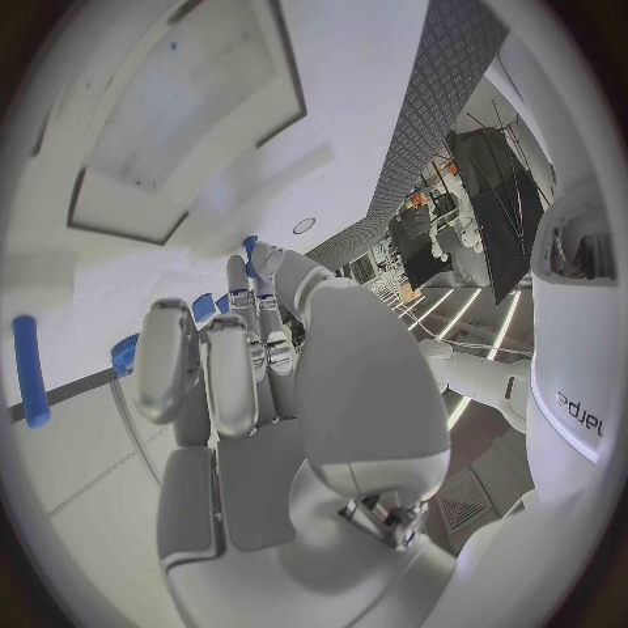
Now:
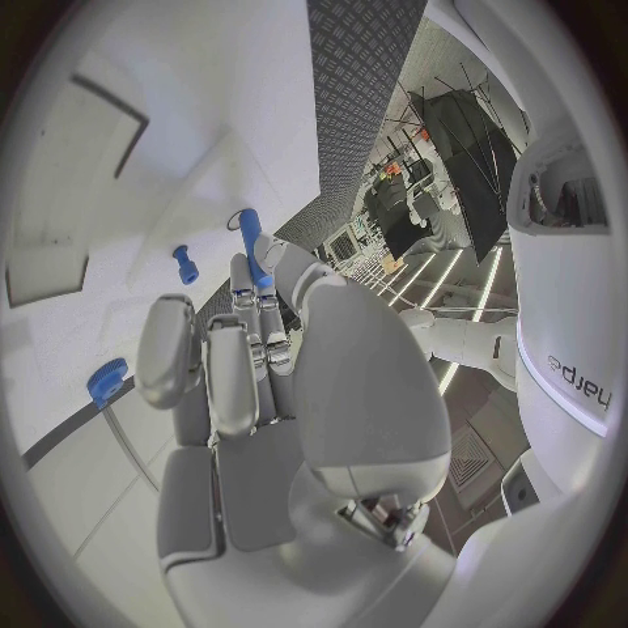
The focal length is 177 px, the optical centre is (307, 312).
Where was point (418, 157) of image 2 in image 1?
[444, 191]
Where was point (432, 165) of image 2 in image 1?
[458, 200]
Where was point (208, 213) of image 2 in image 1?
[285, 207]
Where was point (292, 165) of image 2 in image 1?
[358, 183]
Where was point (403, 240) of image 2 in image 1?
[422, 271]
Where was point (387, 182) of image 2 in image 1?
[413, 212]
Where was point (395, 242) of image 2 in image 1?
[414, 272]
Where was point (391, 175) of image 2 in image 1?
[417, 206]
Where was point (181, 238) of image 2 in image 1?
[254, 223]
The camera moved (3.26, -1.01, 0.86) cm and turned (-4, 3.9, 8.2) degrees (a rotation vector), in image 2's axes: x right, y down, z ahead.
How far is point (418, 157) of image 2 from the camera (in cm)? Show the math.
Same point in image 1: (444, 191)
Lens distortion: too large to triangulate
Depth by eye ≈ 149.9 cm
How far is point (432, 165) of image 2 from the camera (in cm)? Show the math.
Same point in image 1: (458, 200)
Lens distortion: too large to triangulate
Depth by eye ≈ 148.8 cm
